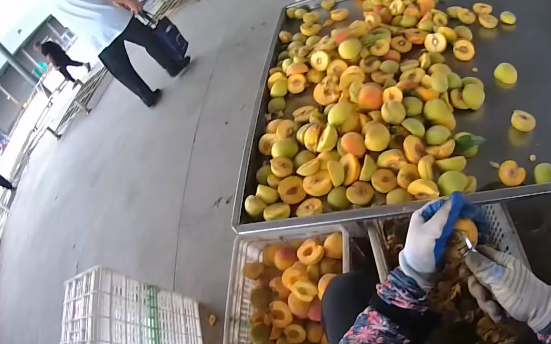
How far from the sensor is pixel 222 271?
4.236 feet

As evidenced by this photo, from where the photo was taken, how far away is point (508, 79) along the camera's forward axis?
644 millimetres

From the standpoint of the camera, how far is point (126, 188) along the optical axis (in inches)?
81.16

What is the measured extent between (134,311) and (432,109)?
107.5cm

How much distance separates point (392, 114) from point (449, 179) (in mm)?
200

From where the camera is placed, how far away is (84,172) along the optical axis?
2.71 meters

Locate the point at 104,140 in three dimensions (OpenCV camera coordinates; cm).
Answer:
(-177.8, -36.8, 282.9)

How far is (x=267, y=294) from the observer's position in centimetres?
92.7

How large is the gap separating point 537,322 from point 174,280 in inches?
57.26

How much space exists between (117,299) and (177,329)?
28.0 centimetres

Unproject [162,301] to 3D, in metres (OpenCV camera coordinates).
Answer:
(-0.449, 0.462, 1.044)

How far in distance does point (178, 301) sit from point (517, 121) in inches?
50.31

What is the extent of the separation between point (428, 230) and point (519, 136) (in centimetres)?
48.7

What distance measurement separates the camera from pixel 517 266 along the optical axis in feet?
0.88

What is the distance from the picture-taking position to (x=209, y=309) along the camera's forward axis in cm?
119.9

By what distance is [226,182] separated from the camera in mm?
1609

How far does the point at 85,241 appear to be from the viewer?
2094mm

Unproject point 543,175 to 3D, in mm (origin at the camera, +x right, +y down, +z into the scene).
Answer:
(534, -13, 455)
